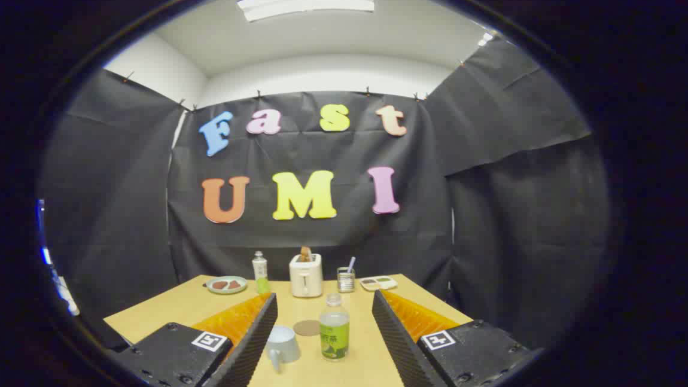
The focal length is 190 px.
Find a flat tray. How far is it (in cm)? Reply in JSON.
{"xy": [378, 283], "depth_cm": 75.1}
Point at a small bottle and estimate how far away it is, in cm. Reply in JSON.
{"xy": [260, 269], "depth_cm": 69.9}
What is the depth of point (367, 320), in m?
0.457
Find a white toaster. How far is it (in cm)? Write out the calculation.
Location: (305, 275)
Endpoints: (290, 277), (322, 274)
Span in the image = sqrt((322 - 290)^2 + (277 - 274)^2) = 32 px
Real span ≈ 11.7 cm
Distance = focal length * real span / span in the image = 190 * 11.7 / 32 = 69.5 cm
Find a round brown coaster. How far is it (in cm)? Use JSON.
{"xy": [307, 328], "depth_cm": 42.9}
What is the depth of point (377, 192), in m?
1.014
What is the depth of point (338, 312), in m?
0.298
